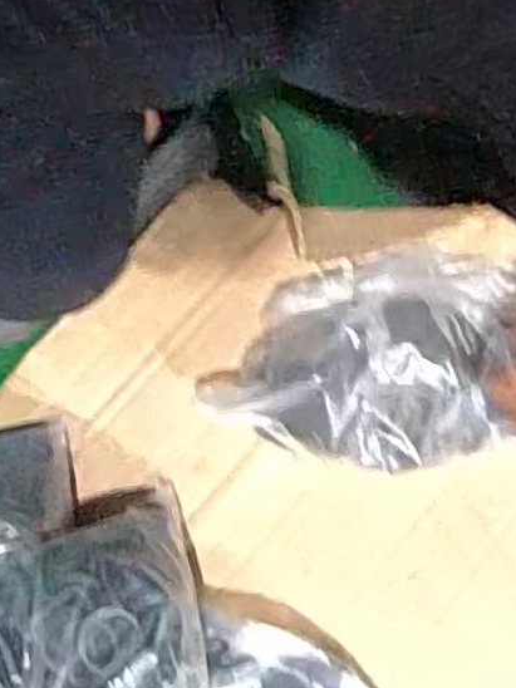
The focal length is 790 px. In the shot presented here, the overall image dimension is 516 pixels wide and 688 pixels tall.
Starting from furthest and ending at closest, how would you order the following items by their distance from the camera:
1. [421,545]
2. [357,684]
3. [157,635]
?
[421,545], [357,684], [157,635]

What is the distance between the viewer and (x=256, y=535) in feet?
1.570

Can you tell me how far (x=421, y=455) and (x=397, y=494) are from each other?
0.034m

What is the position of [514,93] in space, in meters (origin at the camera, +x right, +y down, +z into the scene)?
(0.120, -0.117, 0.382)

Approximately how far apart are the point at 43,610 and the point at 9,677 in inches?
1.35

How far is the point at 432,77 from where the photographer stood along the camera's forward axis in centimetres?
40.2

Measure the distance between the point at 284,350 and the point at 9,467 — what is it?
17.7 cm

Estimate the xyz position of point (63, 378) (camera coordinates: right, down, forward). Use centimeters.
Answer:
(-12.9, 2.3, 52.4)

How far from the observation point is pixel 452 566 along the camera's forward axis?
18.27 inches

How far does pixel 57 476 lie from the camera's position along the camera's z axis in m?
0.475

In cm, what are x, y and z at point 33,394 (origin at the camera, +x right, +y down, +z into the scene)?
(-14.9, 3.4, 52.2)

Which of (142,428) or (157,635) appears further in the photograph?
(142,428)

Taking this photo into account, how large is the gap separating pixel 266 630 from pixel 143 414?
0.533 ft

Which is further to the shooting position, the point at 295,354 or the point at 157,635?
the point at 295,354

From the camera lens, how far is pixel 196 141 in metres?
0.548

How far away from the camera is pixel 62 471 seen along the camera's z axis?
1.580 ft

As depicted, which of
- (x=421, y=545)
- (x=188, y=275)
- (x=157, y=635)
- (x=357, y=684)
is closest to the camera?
(x=157, y=635)

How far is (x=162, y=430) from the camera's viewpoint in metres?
0.512

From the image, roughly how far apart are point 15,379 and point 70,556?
0.154 m

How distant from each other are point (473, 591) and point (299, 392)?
0.514ft

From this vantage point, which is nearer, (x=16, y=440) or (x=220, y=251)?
(x=16, y=440)

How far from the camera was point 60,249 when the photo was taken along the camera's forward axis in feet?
1.656

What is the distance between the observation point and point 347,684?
421 millimetres
